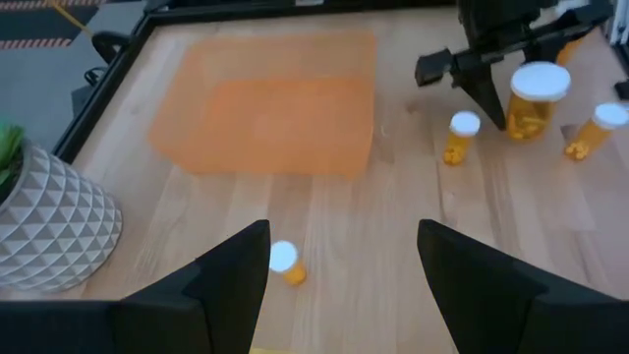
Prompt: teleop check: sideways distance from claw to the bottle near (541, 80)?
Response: Probably 192mm right.

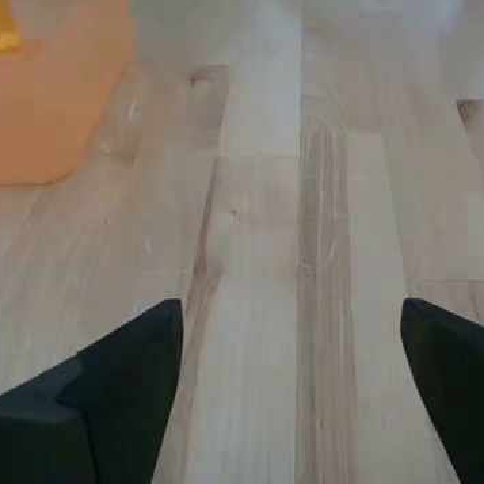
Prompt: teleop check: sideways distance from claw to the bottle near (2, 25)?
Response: Probably 199mm left.

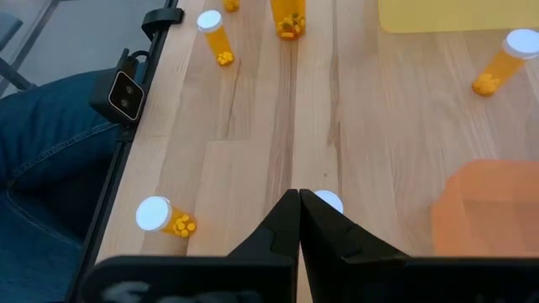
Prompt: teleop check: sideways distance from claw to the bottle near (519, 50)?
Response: Probably 192mm right.

